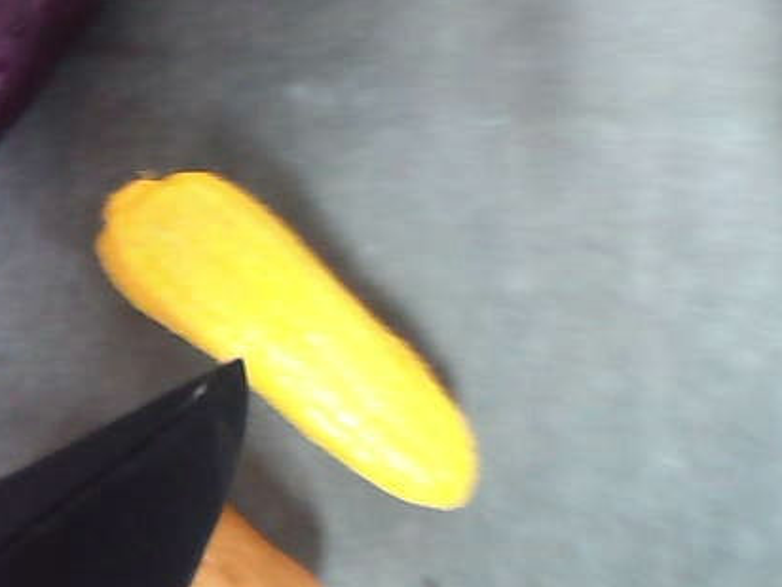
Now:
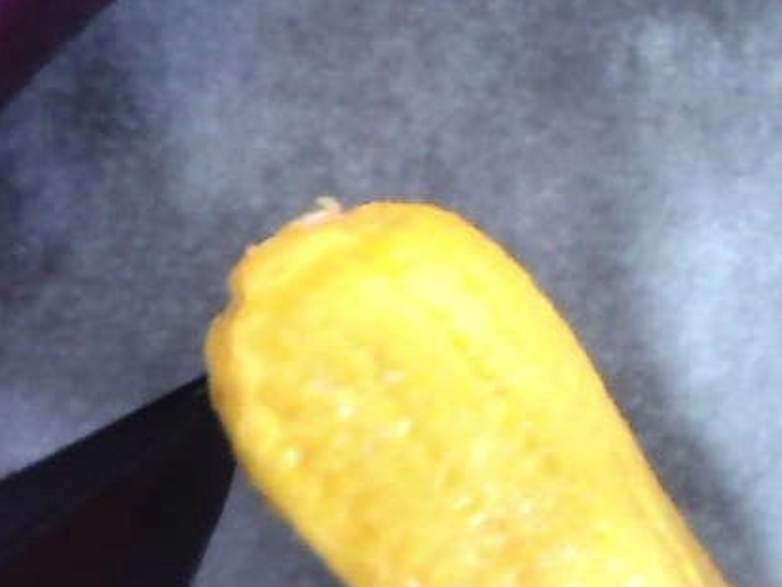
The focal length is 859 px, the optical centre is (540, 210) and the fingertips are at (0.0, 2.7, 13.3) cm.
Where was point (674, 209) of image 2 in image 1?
[326, 168]
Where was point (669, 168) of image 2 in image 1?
[318, 149]
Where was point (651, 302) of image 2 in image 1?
[329, 216]
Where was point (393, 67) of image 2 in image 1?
[165, 123]
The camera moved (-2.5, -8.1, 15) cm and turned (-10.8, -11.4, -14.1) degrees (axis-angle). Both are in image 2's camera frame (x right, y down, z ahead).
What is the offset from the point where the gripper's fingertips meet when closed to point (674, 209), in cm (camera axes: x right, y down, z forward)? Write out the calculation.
In image 1: (326, 168)
Lens distortion: small
With the camera's turn undone = (326, 168) rotated by (10.8, 11.4, 14.1) degrees = (533, -24)
Shift in y = -24 - 209 = -233 px
Pixels from centre = -24 - 210 = -234 px
Depth = (focal length * move down - pixels from centre * move ahead) / shift = (859 * (-8.1) - (-234) * 15) / (-233) = (-6957.9 - (-3510)) / (-233) = -3447.9 / (-233) = 14.8 cm
Right of the camera = (x - centre x) * depth / focal length = (674 - 540) * 14.8 / 859 = 2.3 cm
Down from the camera = (y - centre y) * depth / focal length = (209 - 210) * 14.8 / 859 = 0.0 cm
Offset = (right, down, depth) - fingertips = (2.3, 0.0, 14.8) - (0.0, 2.7, 13.3) = (2.3, -2.7, 1.5) cm
Between the fingers? no
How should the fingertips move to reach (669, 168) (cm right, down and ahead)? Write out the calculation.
In image 1: (318, 149)
Lens distortion: small
With the camera's turn undone = (318, 149) rotated by (10.8, 11.4, 14.1) degrees = (529, -45)
Shift in y = -45 - 168 = -213 px
Pixels from centre = -45 - 210 = -255 px
Depth = (focal length * move down - pixels from centre * move ahead) / shift = (859 * (-8.1) - (-255) * 15) / (-213) = (-6957.9 - (-3825)) / (-213) = -3132.9 / (-213) = 14.7 cm
Right of the camera = (x - centre x) * depth / focal length = (669 - 540) * 14.7 / 859 = 2.2 cm
Down from the camera = (y - centre y) * depth / focal length = (168 - 210) * 14.7 / 859 = -0.7 cm
Offset = (right, down, depth) - fingertips = (2.2, -0.7, 14.7) - (0.0, 2.7, 13.3) = (2.2, -3.4, 1.4) cm
Between the fingers? no
